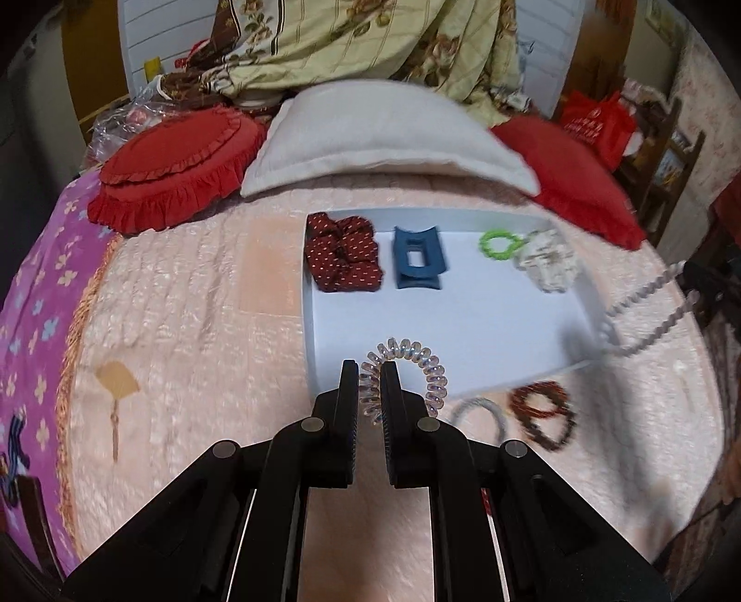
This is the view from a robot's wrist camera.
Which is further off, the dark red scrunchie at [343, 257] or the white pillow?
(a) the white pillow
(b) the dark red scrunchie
(a)
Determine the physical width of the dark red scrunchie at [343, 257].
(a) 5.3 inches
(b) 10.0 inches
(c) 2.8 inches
(c)
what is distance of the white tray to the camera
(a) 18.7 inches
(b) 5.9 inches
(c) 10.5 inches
(c)
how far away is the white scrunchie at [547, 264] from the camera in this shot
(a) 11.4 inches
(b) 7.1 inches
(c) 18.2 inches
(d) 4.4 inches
(a)
